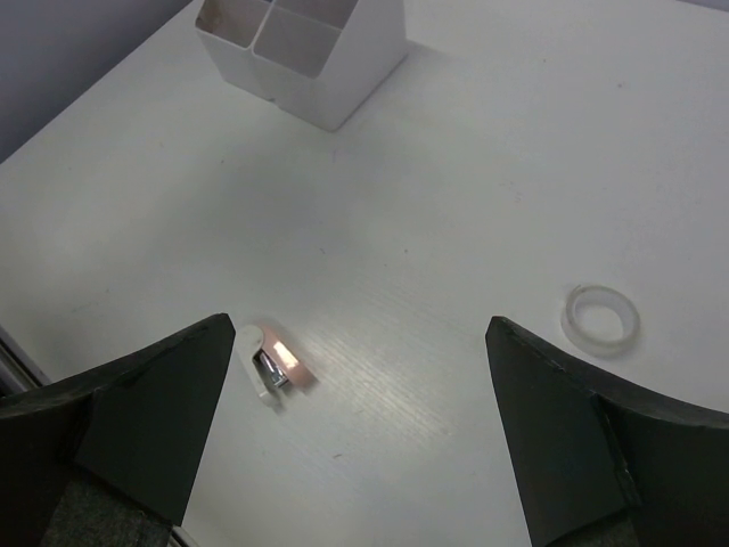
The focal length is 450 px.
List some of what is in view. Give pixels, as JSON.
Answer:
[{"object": "clear tape ring", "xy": [601, 318]}]

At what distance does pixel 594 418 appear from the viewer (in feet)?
0.255

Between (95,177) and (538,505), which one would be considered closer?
(538,505)

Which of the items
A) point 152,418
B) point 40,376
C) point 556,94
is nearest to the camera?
point 152,418

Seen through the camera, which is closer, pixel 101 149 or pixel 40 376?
pixel 40 376

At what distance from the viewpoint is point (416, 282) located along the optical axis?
0.385 meters

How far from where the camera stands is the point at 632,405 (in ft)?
0.250

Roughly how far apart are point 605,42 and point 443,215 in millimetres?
276

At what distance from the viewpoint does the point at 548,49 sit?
48.2 cm

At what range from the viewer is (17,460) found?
0.203 ft

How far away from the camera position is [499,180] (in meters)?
0.417

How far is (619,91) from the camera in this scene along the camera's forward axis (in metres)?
0.442

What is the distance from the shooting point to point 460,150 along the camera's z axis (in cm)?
44.0

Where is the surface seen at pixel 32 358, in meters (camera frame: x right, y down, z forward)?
(-0.320, 0.082, 0.413)

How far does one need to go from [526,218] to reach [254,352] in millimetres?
258

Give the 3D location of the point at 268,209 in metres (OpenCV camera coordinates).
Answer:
(-0.106, -0.061, 0.445)

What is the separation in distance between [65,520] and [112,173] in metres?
0.519

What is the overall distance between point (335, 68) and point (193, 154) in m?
0.192
